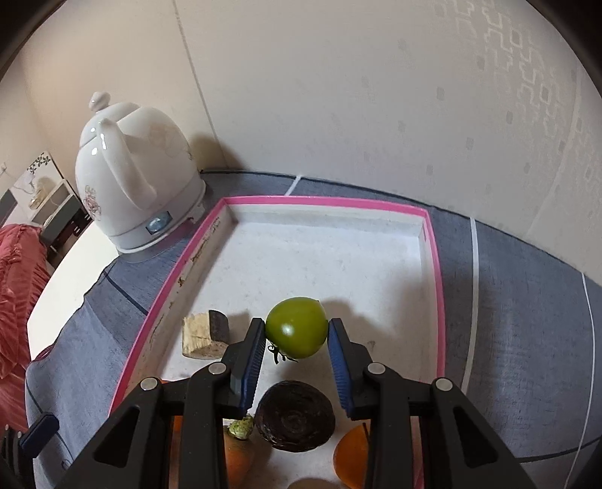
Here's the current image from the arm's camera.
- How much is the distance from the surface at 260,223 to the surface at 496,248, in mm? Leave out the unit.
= 241
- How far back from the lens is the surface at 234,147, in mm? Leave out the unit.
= 267
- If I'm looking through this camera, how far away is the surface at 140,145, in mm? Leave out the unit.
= 156
